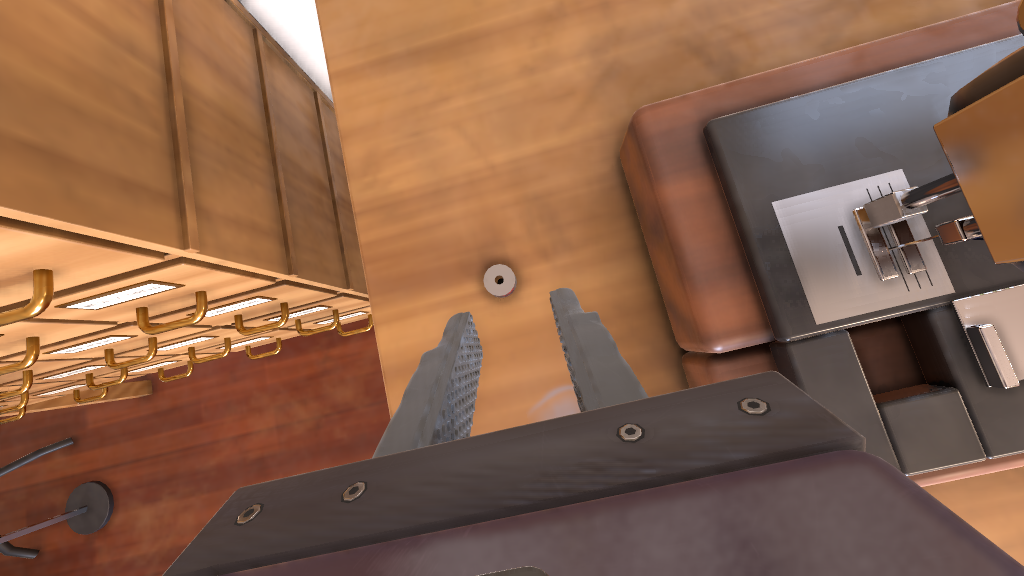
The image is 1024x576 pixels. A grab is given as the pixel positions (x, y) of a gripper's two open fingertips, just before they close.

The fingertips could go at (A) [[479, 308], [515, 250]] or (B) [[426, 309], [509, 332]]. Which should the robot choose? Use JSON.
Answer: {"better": "A", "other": "misses"}

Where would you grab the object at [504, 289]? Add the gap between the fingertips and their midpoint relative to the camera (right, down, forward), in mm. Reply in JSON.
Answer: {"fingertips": [[476, 302], [523, 259]], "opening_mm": 42, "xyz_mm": [-8, -5, 249]}

